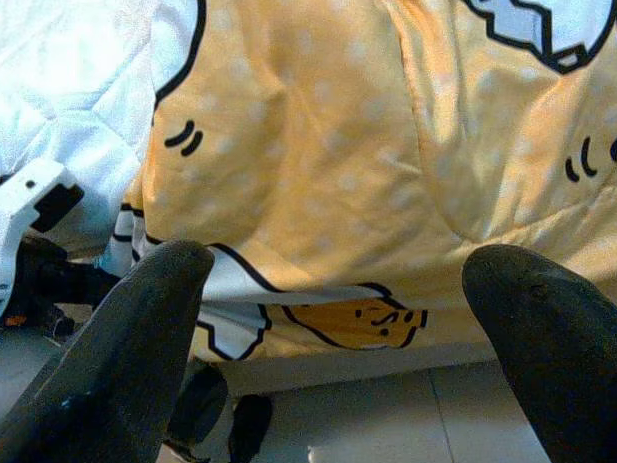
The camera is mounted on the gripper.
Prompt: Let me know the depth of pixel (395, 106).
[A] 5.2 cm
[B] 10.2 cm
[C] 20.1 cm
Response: C

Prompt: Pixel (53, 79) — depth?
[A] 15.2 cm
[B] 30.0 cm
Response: B

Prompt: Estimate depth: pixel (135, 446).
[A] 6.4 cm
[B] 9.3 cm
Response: A

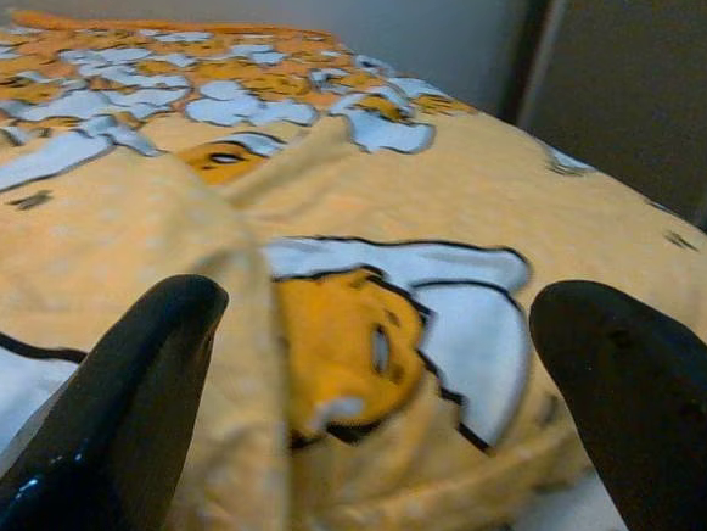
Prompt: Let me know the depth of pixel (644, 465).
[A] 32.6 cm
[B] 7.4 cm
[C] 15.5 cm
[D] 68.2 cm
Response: B

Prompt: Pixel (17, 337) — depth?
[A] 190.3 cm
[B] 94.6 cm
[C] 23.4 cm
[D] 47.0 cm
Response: C

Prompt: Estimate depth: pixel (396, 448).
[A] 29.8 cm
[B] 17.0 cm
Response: A

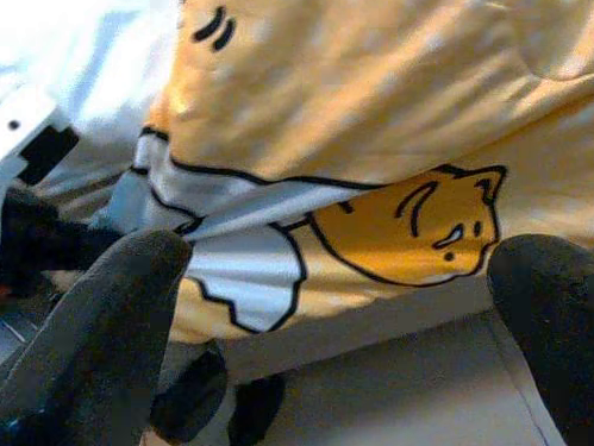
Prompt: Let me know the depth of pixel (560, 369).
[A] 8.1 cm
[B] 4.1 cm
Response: A

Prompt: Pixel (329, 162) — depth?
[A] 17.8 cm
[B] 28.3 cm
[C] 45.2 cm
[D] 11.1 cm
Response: B

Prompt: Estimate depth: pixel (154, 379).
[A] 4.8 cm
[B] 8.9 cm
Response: B

